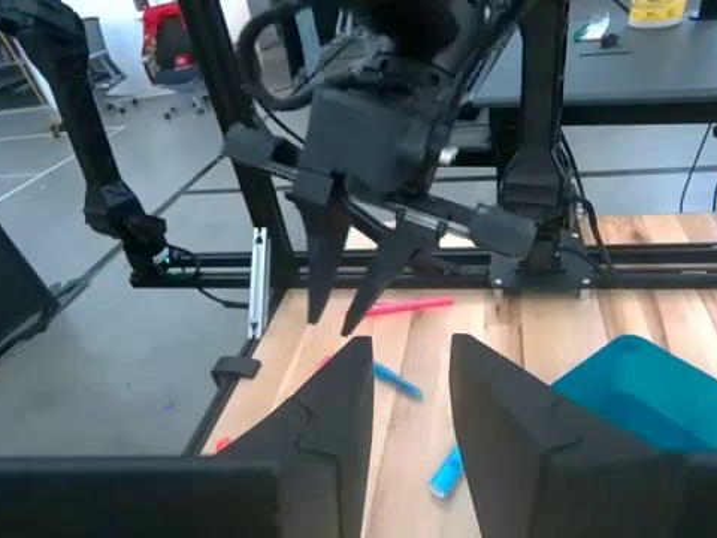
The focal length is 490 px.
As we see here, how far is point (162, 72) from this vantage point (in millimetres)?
5349

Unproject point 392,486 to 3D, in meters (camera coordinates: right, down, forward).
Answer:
(0.032, 0.203, 0.449)

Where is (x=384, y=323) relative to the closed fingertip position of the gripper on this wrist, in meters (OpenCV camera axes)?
(0.022, 0.052, 0.528)

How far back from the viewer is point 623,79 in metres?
0.819

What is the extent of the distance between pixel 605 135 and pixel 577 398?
3.038 m

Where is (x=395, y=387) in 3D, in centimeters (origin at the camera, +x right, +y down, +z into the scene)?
(4.2, 13.4, 54.5)

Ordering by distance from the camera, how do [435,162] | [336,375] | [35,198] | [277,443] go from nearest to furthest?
[277,443], [336,375], [435,162], [35,198]

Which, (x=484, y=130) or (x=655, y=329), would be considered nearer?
(x=655, y=329)

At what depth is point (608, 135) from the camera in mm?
2994

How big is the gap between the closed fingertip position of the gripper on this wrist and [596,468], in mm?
59

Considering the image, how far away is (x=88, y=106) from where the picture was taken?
686 millimetres

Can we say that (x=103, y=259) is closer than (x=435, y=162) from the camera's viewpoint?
No

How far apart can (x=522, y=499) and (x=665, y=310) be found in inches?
23.82

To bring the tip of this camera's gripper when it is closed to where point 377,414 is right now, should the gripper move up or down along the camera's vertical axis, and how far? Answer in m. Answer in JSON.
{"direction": "down", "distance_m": 0.137}

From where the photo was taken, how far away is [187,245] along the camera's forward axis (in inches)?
110.34

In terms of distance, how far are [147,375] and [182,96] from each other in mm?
4609

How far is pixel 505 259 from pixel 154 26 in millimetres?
5775

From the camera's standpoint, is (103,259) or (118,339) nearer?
(118,339)

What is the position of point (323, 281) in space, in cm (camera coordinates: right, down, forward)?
(-2.0, 0.8, 28.5)

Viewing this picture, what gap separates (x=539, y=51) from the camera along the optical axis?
47.2cm

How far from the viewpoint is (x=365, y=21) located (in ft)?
0.746

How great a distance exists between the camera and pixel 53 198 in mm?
3681

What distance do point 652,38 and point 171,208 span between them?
116.76 inches

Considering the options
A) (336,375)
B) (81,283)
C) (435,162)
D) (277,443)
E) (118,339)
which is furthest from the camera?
(81,283)

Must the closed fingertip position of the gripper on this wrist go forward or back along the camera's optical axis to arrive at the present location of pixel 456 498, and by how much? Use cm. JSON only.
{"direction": "forward", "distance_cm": 32.0}

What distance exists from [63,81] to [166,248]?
0.913ft

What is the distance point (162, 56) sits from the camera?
5.347 meters
